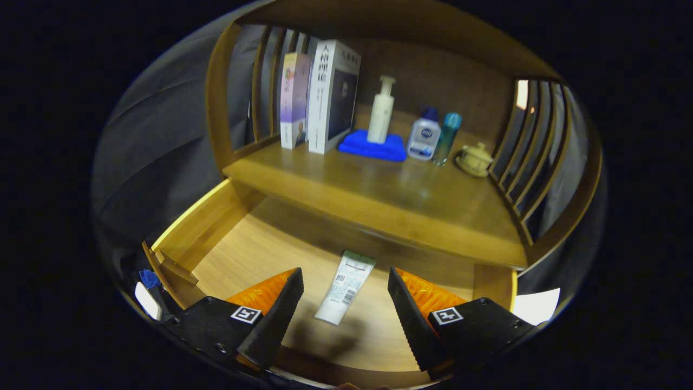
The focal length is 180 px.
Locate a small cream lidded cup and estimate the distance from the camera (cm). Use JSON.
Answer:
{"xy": [475, 158], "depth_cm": 28.2}

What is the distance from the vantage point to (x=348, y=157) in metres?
0.267

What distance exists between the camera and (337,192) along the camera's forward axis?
0.620 feet

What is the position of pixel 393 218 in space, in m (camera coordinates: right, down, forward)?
(0.040, 0.017, 0.163)

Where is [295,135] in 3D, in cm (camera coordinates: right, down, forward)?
(-9.6, -13.2, 27.8)

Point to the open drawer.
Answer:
(255,244)

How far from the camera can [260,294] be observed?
3.52 inches

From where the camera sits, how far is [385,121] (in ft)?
0.953

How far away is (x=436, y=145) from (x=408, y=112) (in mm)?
132

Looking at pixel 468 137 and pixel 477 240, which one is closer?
pixel 477 240

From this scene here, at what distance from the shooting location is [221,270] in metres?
0.189

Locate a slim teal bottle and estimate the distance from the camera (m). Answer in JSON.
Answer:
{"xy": [447, 138], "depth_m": 0.273}

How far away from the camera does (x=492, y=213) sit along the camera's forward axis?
18.4cm

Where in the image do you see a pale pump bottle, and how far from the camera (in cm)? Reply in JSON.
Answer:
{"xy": [381, 110], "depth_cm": 27.8}

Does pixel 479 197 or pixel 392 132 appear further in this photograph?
pixel 392 132

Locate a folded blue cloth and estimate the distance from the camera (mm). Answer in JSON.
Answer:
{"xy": [373, 147], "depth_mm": 271}

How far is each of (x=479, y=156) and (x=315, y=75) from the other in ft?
1.088

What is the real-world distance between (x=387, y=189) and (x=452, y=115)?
0.743ft

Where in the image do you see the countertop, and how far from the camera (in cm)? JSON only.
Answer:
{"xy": [379, 189], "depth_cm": 20.0}

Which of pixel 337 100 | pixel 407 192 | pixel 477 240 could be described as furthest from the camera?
pixel 337 100

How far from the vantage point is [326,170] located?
226mm

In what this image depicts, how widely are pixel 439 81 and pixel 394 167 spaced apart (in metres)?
0.282

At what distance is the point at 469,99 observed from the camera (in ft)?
0.874
